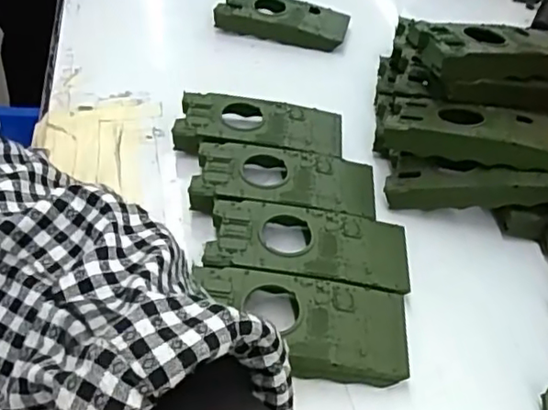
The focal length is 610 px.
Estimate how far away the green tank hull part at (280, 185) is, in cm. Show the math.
Edge pixels: (192, 178), (374, 185)
True size: about 10.6 cm
Size in pixels = sqrt((374 - 192)^2 + (185 - 178)^2) = 182 px
Distance = focal length * true size / size in pixels = 610 * 10.6 / 182 = 35.5 cm
